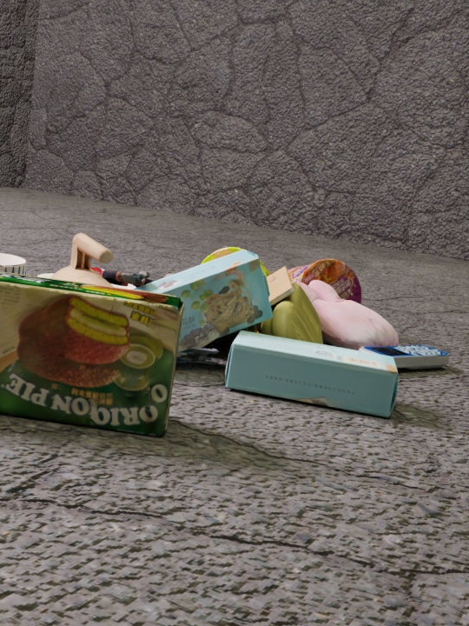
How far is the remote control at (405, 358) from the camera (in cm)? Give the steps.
Edge pixels: (370, 351), (446, 351)
True size across the line of sight ≈ 9.7 cm
Size in pixels = 446 − 370 = 76 px
Focal length ≈ 800 px
Depth = focal length × true size ÷ size in pixels = 800 × 9.7 ÷ 76 = 102.1 cm
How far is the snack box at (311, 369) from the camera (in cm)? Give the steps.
Edge pixels: (227, 356), (397, 388)
True size across the line of sight ≈ 18.3 cm
Size in pixels = √((397 − 227)² + (388 − 356)²) = 173 px
Depth = focal length × true size ÷ size in pixels = 800 × 18.3 ÷ 173 = 84.6 cm
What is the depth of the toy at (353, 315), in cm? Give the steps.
Edge pixels: (298, 283), (398, 342)
True size across the line of sight ≈ 16.0 cm
Size in pixels = √((398 − 298)² + (342 − 283)²) = 116 px
Depth = focal length × true size ÷ size in pixels = 800 × 16.0 ÷ 116 = 110.3 cm
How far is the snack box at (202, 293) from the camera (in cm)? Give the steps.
Edge pixels: (146, 291), (247, 250)
True size across the line of sight ≈ 12.3 cm
Size in pixels = √((247 − 146)² + (291 − 250)²) = 109 px
Depth = focal length × true size ÷ size in pixels = 800 × 12.3 ÷ 109 = 90.3 cm
